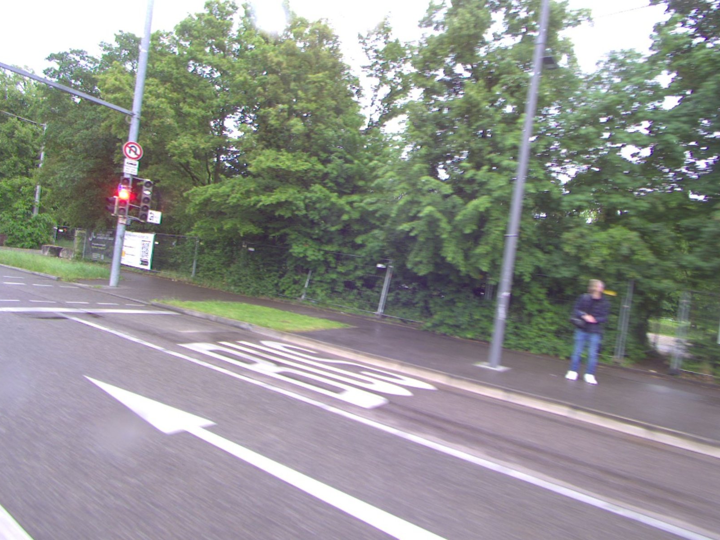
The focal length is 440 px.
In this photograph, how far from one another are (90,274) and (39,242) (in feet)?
78.2

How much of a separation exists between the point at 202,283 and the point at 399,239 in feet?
30.1

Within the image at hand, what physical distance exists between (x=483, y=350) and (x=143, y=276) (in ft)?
58.2

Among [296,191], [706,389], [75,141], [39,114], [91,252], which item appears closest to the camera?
[706,389]

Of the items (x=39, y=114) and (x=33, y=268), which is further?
(x=39, y=114)

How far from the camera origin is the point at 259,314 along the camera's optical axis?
41.5ft

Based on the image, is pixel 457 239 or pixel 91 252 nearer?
pixel 457 239

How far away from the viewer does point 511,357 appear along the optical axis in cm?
1023

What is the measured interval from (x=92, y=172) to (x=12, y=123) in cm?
1703

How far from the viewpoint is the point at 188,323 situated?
10297 mm

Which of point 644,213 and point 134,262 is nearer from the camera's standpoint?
point 644,213

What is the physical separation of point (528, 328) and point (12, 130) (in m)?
44.3

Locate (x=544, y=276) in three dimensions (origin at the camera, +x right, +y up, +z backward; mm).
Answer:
(5118, -192, -12000)

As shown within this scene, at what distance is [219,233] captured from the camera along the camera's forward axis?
1606 cm

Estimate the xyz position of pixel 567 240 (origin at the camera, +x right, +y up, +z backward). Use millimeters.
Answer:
(5095, 696, -10623)

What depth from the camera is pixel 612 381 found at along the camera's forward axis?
863 centimetres

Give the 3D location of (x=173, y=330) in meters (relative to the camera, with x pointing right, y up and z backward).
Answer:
(-3.72, -1.16, -9.10)

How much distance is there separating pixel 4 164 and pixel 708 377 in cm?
4647

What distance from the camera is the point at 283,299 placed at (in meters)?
17.5

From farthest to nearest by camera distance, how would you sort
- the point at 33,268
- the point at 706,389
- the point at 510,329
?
the point at 33,268
the point at 510,329
the point at 706,389

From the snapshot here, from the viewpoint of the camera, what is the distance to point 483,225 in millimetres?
13102

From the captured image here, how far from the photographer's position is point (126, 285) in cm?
1693

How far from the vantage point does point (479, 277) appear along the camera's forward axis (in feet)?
39.2
